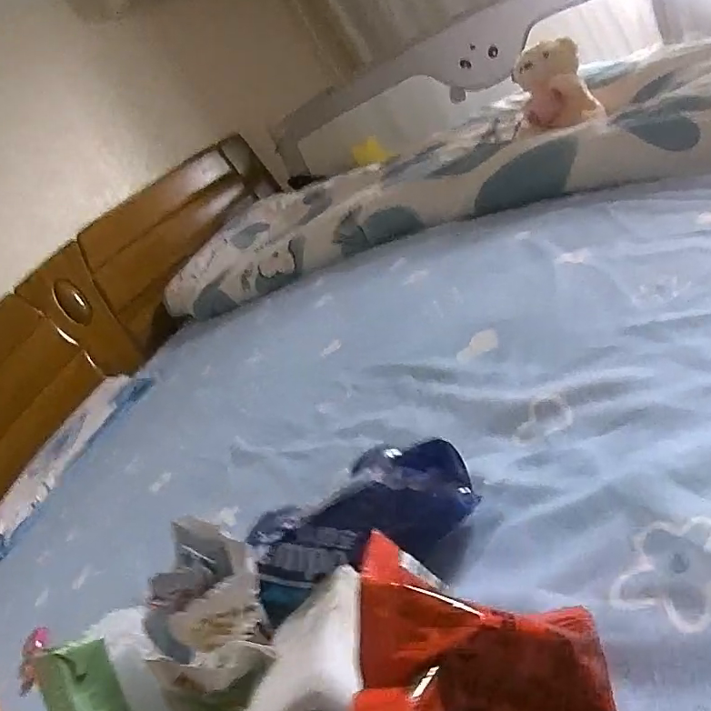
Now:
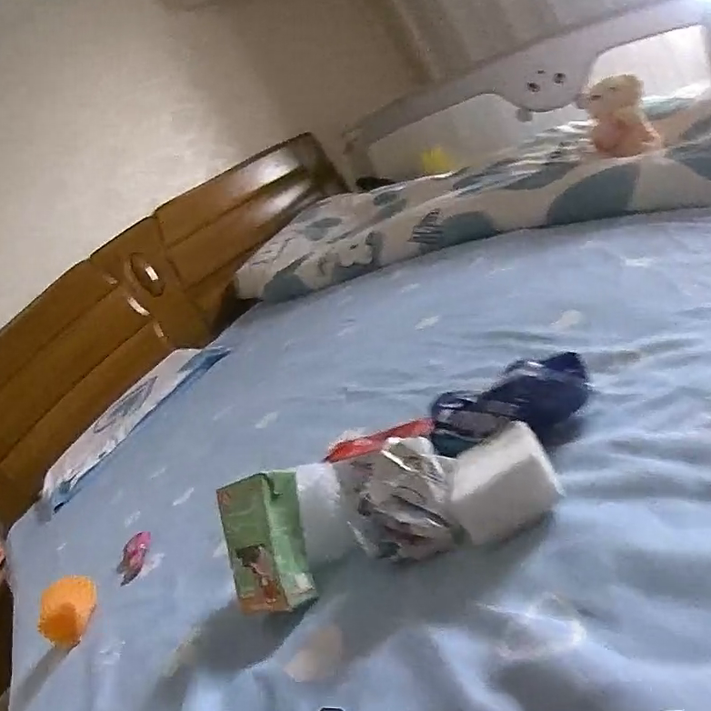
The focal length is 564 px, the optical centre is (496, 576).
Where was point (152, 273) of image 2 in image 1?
[79, 299]
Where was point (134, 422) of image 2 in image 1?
[63, 466]
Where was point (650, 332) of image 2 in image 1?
[583, 363]
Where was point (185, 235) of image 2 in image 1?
[110, 255]
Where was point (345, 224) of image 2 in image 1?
[273, 228]
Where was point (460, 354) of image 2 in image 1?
[351, 398]
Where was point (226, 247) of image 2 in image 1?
[155, 264]
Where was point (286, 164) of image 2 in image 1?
[215, 169]
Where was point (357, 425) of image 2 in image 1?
[236, 503]
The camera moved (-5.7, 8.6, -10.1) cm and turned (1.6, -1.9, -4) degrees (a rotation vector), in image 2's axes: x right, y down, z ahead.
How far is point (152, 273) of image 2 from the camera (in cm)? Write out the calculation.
Same point in image 1: (79, 299)
Lens distortion: too large to triangulate
Depth by eye ~ 134.3 cm
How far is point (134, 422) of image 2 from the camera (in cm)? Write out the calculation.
Same point in image 1: (63, 466)
Lens distortion: too large to triangulate
Depth by eye ~ 115.6 cm
